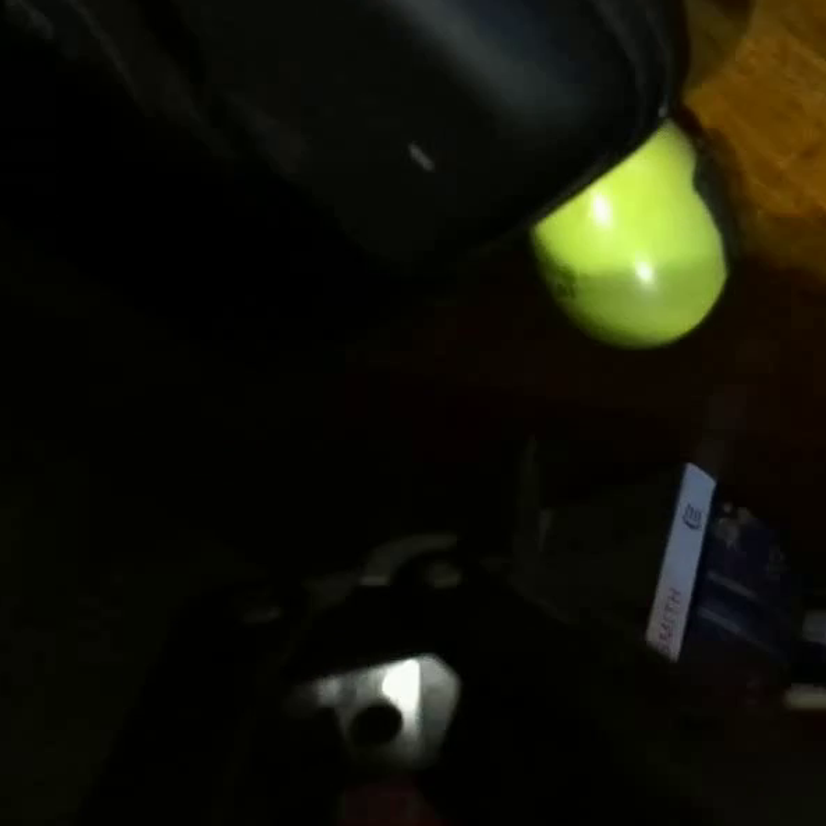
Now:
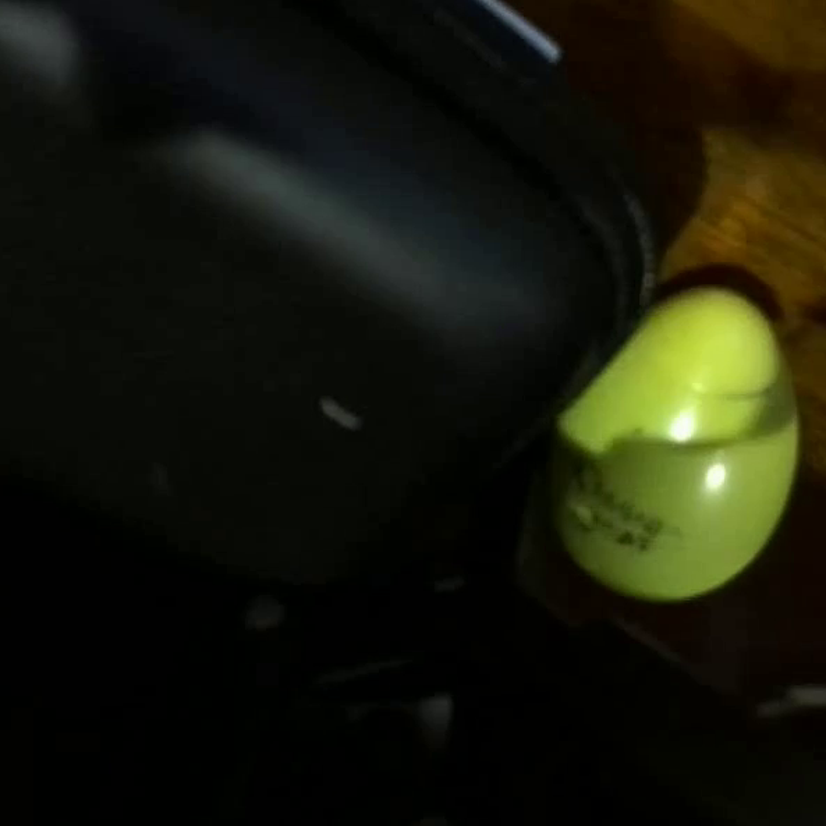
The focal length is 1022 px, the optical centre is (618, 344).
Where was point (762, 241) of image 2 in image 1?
[793, 63]
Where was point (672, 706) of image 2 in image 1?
on the gripper
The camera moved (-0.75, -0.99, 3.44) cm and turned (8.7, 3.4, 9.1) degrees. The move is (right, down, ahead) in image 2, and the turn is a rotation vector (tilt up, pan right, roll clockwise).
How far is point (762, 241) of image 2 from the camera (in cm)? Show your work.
Match in image 1: (793, 63)
Lens distortion: small
Without the rotation = (793, 63) rotated by (-8.7, -3.4, -9.1) degrees = (694, 207)
Parallax in x = 694 - 762 = -68 px
Pixels from centre = 694 - 618 = 76 px
Depth = (focal length * move right - pixels from centre * move ahead) / parallax = (1022 * (-0.75) - 76 * 3.44) / (-68) = (-766.5 - 261.44) / (-68) = -1027.94 / (-68) = 15.1 cm
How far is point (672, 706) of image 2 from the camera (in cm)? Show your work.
Match in image 1: it moves with the camera, so can't triangulate
Depth by eye ~ 8.5 cm
